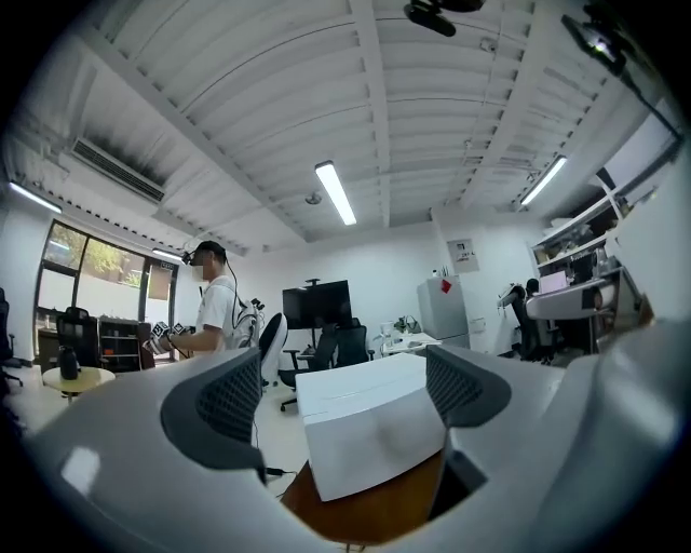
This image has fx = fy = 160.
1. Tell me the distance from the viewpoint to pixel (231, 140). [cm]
148.1 cm.
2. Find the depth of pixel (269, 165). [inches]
77.2 in.
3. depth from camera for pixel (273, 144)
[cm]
166.3 cm.
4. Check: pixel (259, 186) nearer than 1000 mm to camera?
Nope.
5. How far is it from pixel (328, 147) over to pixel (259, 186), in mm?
1287 mm.
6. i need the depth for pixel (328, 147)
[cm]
179.0 cm.
